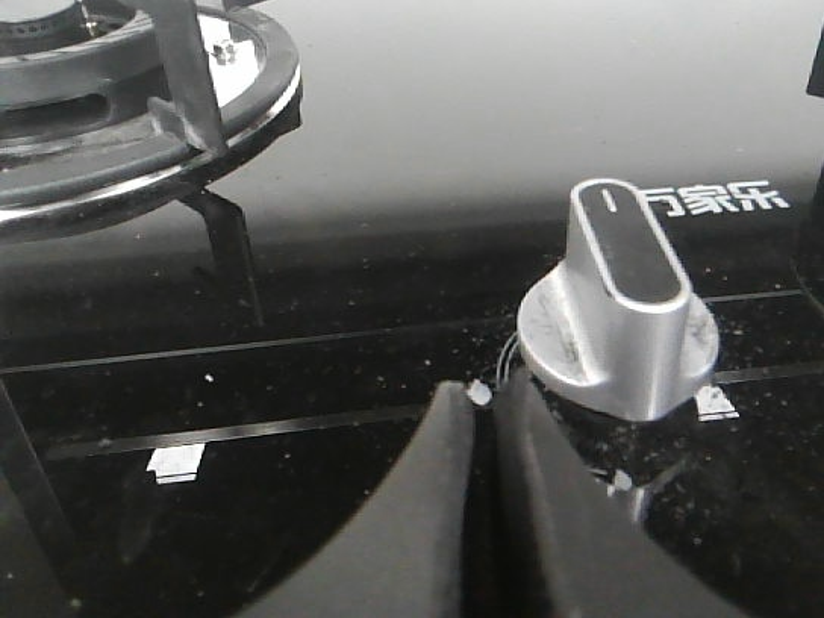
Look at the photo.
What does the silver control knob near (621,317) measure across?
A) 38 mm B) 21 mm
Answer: A
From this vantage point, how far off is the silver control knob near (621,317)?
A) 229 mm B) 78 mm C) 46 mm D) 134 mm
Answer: D
